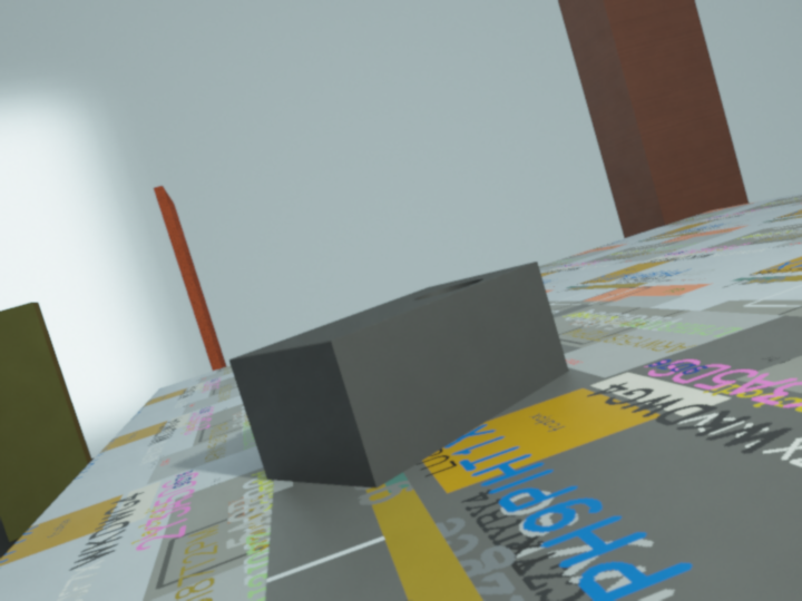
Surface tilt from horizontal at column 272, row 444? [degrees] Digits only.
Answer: 90
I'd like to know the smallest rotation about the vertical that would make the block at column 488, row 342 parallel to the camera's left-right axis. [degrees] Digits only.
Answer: 44
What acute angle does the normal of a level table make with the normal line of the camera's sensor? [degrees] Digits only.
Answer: 86
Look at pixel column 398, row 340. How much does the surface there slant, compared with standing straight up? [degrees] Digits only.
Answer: 0
